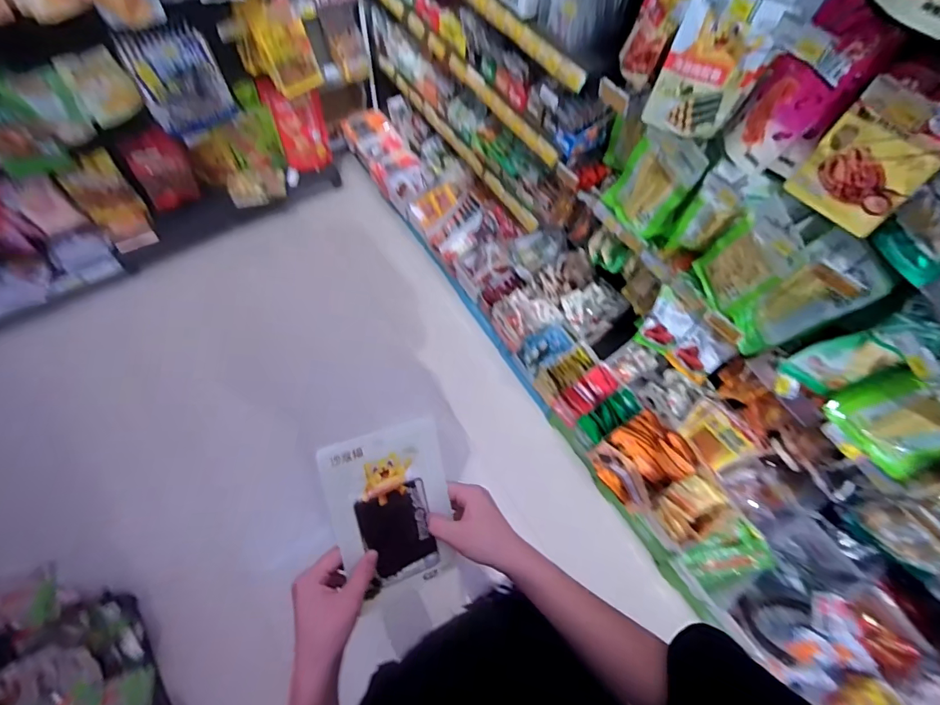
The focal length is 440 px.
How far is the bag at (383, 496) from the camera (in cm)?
49.2
